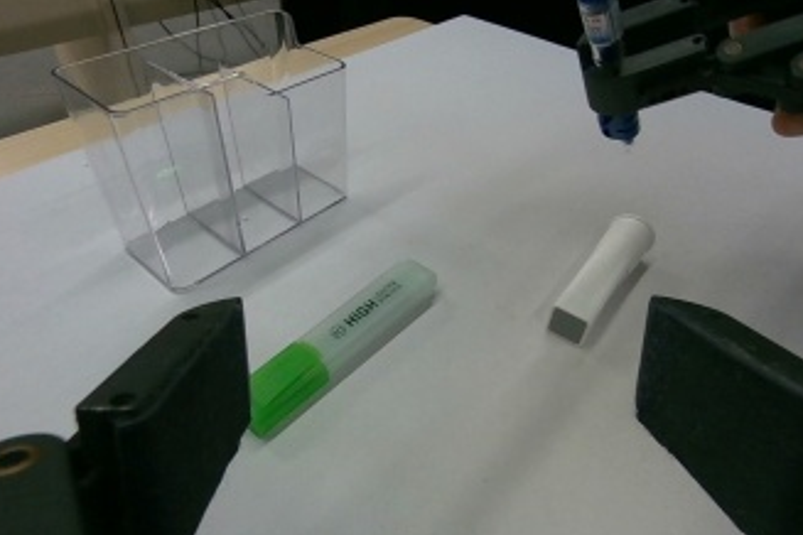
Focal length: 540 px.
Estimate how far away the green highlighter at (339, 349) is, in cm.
25.1
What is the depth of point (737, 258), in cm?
31.8
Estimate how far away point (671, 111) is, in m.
0.46
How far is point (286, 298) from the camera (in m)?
0.28
